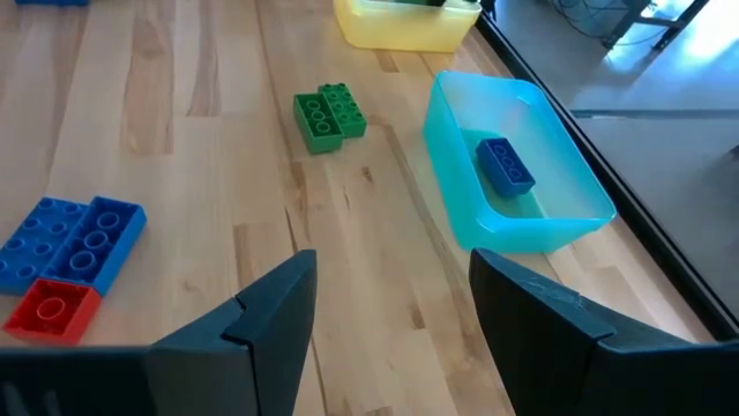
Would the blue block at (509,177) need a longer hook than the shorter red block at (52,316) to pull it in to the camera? yes
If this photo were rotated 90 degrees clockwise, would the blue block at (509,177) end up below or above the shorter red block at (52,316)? below
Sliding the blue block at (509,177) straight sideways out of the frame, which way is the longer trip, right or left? left
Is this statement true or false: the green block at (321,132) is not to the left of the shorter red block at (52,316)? true
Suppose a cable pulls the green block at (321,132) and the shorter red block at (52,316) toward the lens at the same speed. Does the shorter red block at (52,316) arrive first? yes
